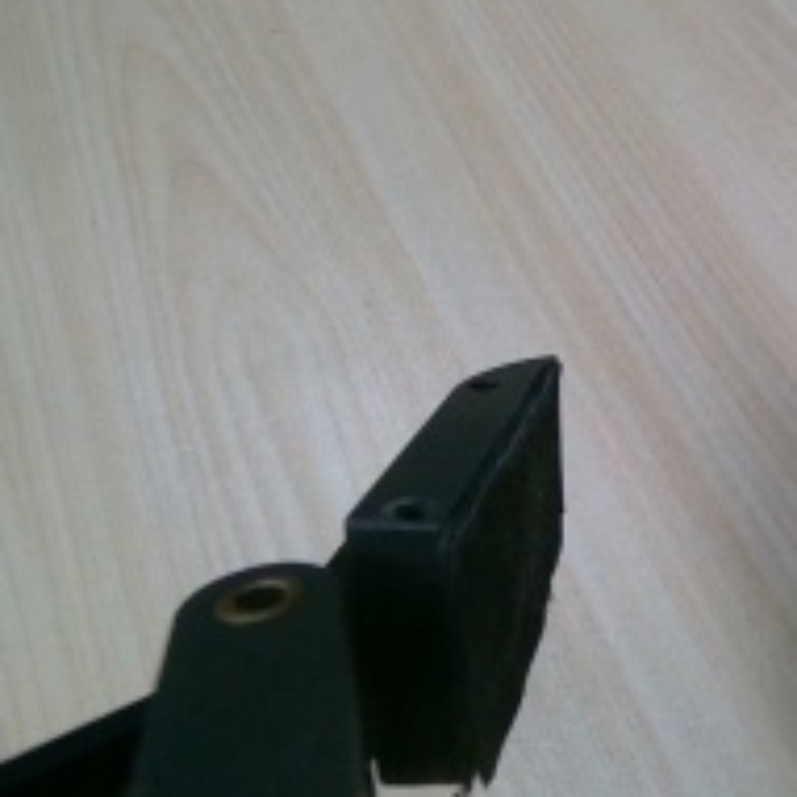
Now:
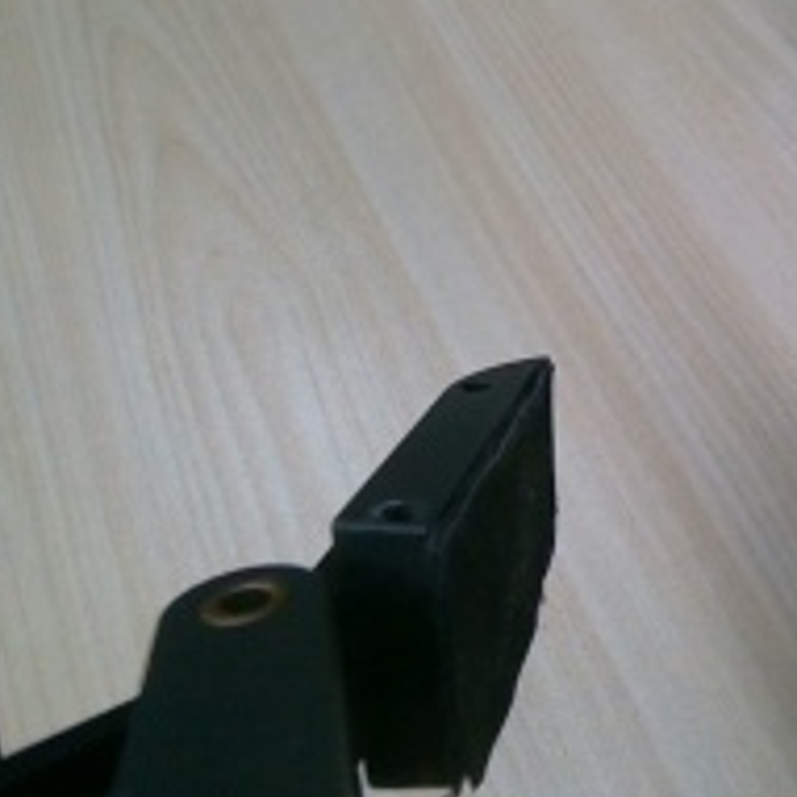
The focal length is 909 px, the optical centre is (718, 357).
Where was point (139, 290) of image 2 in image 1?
[154, 323]
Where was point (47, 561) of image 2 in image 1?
[59, 617]
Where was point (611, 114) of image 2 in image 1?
[651, 127]
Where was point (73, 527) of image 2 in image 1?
[85, 581]
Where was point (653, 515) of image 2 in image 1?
[702, 576]
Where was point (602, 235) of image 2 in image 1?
[643, 262]
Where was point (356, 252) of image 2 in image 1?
[379, 281]
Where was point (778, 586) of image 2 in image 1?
out of view
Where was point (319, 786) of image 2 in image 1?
on the gripper
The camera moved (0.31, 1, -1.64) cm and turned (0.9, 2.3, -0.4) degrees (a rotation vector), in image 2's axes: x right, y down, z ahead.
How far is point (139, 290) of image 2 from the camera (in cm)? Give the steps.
Same point in image 1: (154, 323)
Lens distortion: small
With the camera's turn undone = (154, 323) rotated by (-0.9, -2.3, 0.4) degrees = (103, 332)
Shift in y = 332 − 290 = 42 px
Pixels from centre = 332 − 357 = -25 px
Depth = (focal length × move down − pixels from centre × move ahead) / shift = (909 × 1 − (-25) × (-1.64)) / 42 = (909 − 41) / 42 = 868 / 42 = 20.7 cm
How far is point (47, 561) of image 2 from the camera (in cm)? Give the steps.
Same point in image 1: (59, 617)
Lens distortion: small
With the camera's turn undone = (59, 617) rotated by (-0.9, -2.3, 0.4) degrees = (-4, 636)
Shift in y = 636 − 561 = 75 px
Pixels from centre = 636 − 357 = 279 px
Depth = (focal length × move down − pixels from centre × move ahead) / shift = (909 × 1 − 279 × (-1.64)) / 75 = (909 − (-457.56)) / 75 = 1366.56 / 75 = 18.2 cm
